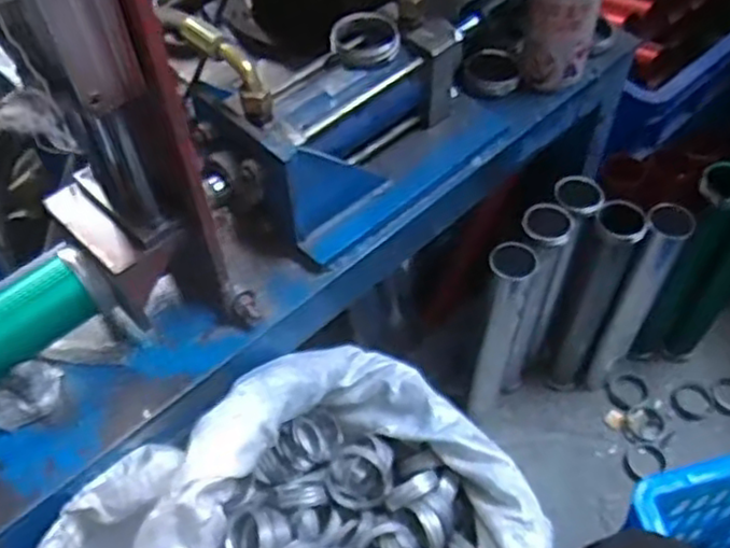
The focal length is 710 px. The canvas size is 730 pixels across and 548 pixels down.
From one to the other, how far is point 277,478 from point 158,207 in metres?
0.29

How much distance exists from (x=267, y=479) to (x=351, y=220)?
0.25 meters

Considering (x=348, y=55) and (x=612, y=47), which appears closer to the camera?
(x=348, y=55)

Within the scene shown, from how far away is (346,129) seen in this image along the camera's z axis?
634mm

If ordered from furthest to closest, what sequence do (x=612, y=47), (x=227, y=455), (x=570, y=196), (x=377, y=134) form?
(x=570, y=196), (x=612, y=47), (x=377, y=134), (x=227, y=455)

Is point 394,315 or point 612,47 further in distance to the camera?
point 394,315

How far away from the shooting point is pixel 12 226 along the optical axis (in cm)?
74.4

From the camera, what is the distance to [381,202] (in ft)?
2.12

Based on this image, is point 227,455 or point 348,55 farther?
point 348,55

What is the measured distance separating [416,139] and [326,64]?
110 mm

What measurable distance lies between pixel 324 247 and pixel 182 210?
141 mm

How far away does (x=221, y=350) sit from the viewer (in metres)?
0.56

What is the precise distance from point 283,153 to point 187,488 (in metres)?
0.25

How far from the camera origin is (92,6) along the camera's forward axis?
382 millimetres

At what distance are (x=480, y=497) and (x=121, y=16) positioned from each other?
462 mm

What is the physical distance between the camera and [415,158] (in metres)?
0.68

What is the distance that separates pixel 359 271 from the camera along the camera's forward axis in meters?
0.67

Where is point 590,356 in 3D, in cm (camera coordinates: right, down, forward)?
(32.9, 12.4, 103.3)

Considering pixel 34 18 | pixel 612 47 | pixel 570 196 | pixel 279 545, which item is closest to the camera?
pixel 34 18

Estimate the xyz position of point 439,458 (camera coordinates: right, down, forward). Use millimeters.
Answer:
(68, 169, 634)

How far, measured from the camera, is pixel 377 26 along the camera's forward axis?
654 mm

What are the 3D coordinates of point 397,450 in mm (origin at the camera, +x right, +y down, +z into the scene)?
(31, 168, 658)

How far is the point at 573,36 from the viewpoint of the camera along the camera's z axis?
689 mm
